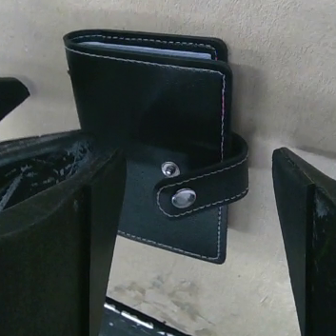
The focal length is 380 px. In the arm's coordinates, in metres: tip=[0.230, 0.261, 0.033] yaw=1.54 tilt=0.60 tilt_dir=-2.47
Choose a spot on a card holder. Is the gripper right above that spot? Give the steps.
Card holder: pixel (148, 110)
Going straight down, the gripper lands at: (201, 150)
Gap right in the image: about -0.023 m
Gap up in the image: about 0.014 m
Image right, in the arm's axes = (cos(yaw), sin(yaw)) = (cos(1.54), sin(1.54)) = (0.031, 1.000)
Image up, in the arm's axes = (-sin(yaw), cos(yaw)) = (-1.000, 0.031)
Move = gap right * image right + gap up * image up = -0.023 * (0.031, 1.000) + 0.014 * (-1.000, 0.031) = (-0.015, -0.023) m
New position = tip + move = (0.230, 0.261) + (-0.015, -0.023) = (0.215, 0.238) m
Length of the move = sqrt((-0.015)^2 + (-0.023)^2) = 0.027 m
Lined up (within 0.02 m)? 0.027 >= 0.02, so no
